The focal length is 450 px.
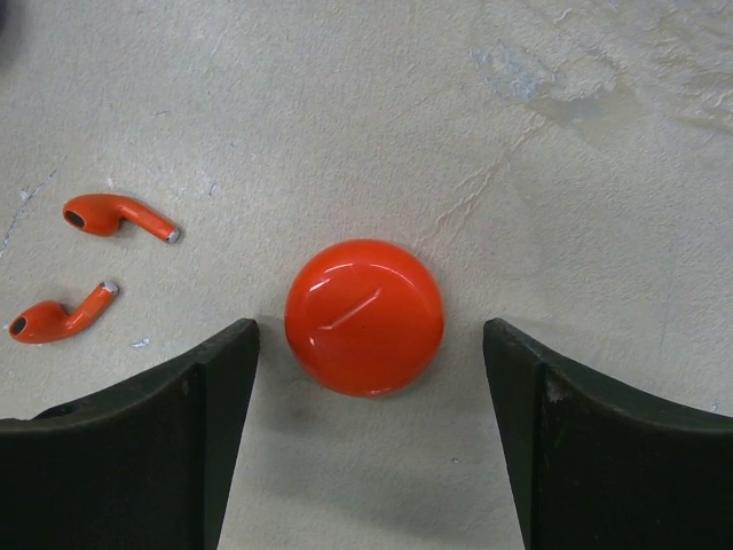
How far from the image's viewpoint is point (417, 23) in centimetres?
14.1

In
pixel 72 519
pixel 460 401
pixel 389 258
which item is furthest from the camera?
pixel 460 401

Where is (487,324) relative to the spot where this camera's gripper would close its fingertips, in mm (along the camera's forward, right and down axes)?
(0, 39, -1)

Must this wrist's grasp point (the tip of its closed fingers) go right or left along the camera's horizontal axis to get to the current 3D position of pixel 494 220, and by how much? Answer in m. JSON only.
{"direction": "right", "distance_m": 0.041}

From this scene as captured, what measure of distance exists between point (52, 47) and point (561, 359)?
179 millimetres

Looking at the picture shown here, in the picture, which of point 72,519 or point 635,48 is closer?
point 72,519

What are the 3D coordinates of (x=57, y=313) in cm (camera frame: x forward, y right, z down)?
(14.7, -10.4, 1.1)

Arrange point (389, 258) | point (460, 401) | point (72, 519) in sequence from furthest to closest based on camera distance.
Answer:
point (460, 401)
point (389, 258)
point (72, 519)

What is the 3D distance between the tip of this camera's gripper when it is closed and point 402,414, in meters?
0.03

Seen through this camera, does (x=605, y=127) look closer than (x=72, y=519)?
No

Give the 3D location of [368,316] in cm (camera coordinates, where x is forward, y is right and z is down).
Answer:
(13.3, -0.2, 1.1)

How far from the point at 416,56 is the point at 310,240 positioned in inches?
2.67

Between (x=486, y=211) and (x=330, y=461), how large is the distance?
0.336ft

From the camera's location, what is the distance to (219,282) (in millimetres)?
152

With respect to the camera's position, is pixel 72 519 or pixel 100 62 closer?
pixel 72 519

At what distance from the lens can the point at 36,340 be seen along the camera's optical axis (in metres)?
0.14

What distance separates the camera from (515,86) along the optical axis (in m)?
0.14

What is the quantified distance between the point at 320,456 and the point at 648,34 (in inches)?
6.99

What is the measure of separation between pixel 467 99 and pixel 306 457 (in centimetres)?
13.4

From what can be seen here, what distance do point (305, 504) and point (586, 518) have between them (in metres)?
0.11

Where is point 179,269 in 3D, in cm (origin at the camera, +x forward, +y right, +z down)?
(15.2, -6.6, -0.4)

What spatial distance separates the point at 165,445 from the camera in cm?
8.4

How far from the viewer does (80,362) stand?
0.511ft

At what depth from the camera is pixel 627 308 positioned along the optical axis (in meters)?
0.15

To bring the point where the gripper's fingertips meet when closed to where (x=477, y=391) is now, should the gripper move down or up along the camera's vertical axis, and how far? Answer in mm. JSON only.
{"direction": "down", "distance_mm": 22}

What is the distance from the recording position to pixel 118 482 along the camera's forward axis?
0.07 m

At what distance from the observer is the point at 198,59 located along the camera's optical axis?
0.14 metres
